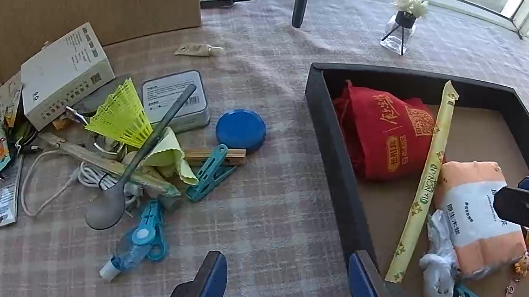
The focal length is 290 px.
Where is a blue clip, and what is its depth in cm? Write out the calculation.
Position in the image: (211, 174)
Opposite edges: (187, 196), (223, 159)
Apparent size = sqrt((223 - 187)^2 + (196 - 159)^2) = 52 px
Real size: about 4.6 cm
Distance = focal length * real size / apparent size = 290 * 4.6 / 52 = 25.7 cm
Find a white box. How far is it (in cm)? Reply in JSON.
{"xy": [72, 67], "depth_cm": 24.1}
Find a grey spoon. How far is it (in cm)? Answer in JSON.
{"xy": [105, 209], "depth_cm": 19.6}
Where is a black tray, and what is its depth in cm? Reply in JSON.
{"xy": [327, 80], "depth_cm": 28.6}
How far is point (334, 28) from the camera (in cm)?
40.2
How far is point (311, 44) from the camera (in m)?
0.367
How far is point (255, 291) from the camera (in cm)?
21.6
